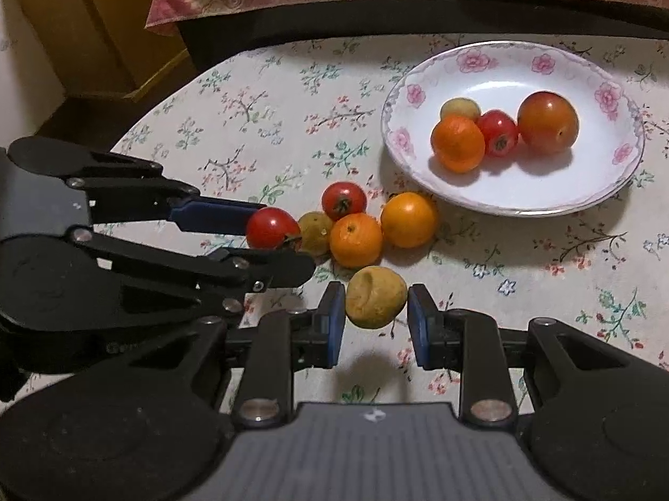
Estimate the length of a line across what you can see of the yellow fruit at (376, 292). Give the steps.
Actual size ≈ 2.3 cm
Opposite edges: (373, 329), (379, 265)
Size in pixels = √((379 - 373)² + (329 - 265)²) = 64 px
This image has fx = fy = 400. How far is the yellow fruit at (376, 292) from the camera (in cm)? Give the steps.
Distance from the camera = focal length · actual size / size in pixels = 400 · 2.3 / 64 = 14.4 cm
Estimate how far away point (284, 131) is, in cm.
33.3
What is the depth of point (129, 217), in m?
0.158
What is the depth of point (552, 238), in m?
0.220
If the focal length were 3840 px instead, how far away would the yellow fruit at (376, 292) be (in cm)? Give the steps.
Distance from the camera = focal length · actual size / size in pixels = 3840 · 2.3 / 64 = 138.0 cm
